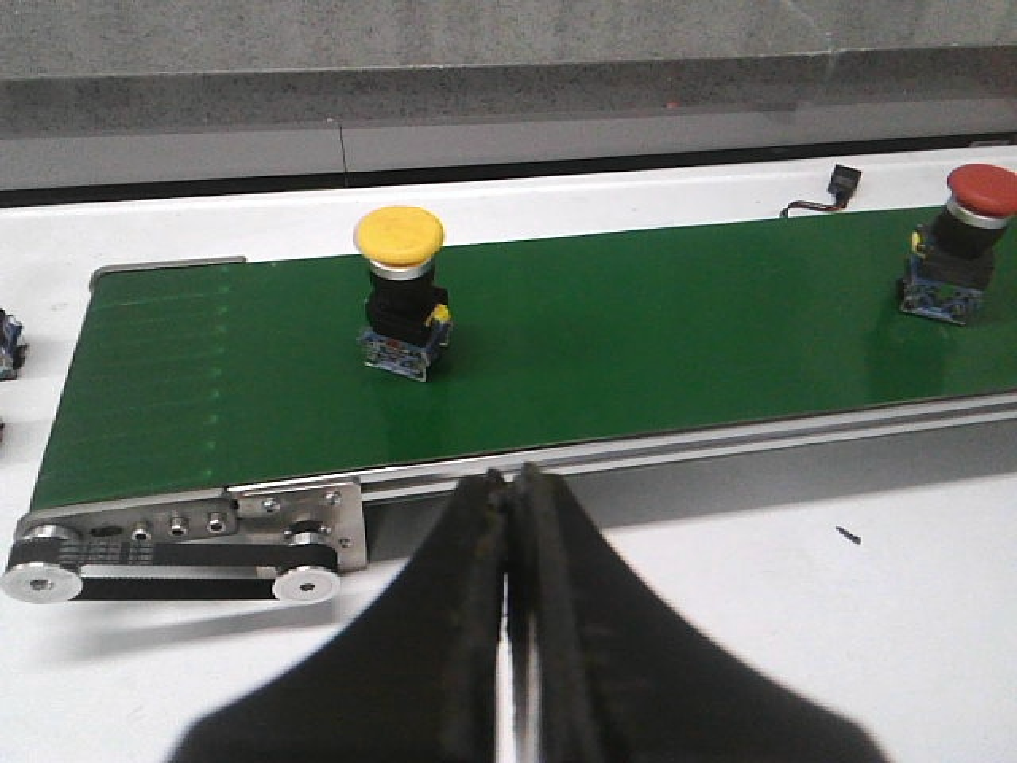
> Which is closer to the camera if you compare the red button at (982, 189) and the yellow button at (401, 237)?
yellow button
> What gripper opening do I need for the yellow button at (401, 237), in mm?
36
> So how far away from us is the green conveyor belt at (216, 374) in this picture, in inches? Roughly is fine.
14
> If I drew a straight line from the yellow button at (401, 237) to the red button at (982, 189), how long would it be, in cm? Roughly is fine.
28
